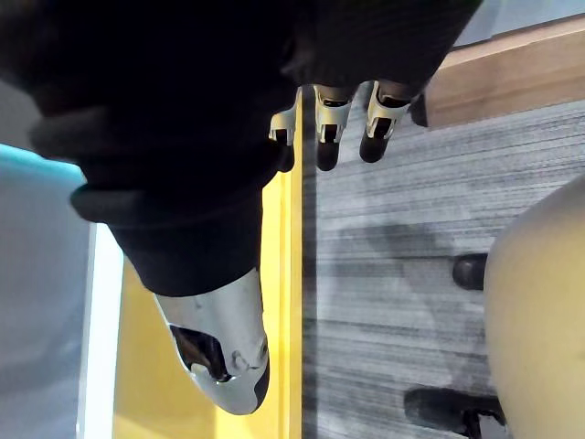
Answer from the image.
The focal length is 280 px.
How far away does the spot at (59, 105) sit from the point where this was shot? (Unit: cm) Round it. 7
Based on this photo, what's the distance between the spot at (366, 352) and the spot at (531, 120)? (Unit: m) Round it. 0.54
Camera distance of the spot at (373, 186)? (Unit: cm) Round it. 63
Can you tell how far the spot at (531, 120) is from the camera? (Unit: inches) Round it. 20
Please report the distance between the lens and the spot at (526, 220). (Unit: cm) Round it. 14
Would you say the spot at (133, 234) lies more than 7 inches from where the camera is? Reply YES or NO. NO
